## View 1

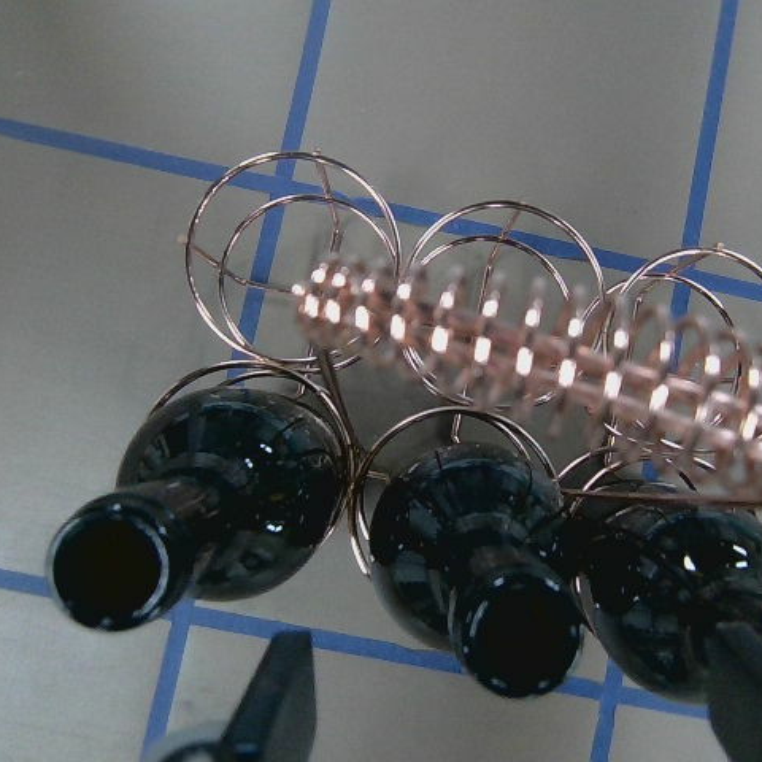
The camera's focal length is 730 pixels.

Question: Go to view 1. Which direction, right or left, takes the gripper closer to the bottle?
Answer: Left.

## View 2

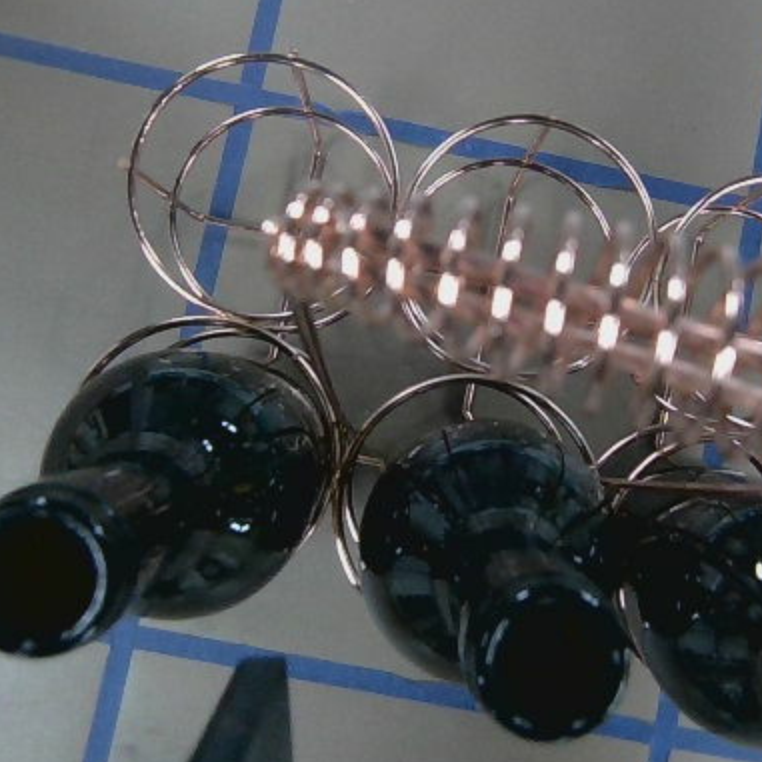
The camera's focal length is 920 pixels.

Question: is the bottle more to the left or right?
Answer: Left.

